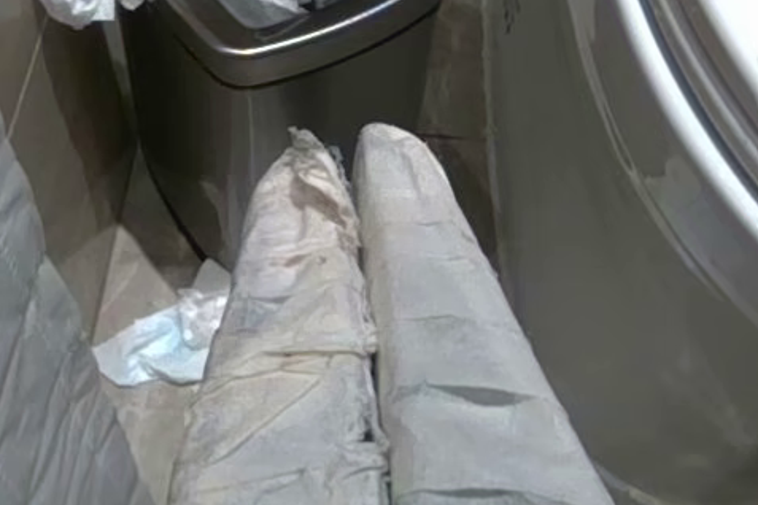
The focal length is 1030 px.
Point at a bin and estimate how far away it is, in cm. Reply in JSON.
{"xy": [237, 75], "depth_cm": 61.1}
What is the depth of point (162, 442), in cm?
74.5
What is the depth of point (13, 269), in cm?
31.6
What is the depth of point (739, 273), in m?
0.40
